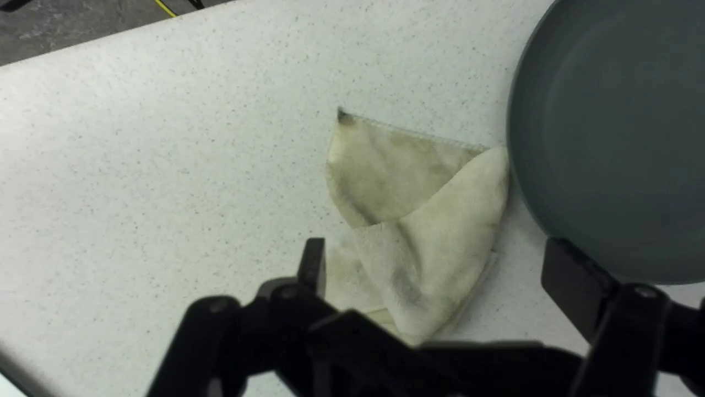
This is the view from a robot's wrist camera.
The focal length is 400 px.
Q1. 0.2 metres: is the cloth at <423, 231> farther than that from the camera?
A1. yes

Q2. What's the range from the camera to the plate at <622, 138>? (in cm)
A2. about 31.5 centimetres

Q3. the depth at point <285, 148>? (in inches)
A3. about 13.0 inches

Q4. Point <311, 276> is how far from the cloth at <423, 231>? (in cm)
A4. about 20.5 centimetres

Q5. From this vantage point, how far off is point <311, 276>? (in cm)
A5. about 12.7 centimetres

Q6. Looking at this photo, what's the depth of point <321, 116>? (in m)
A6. about 0.324 metres

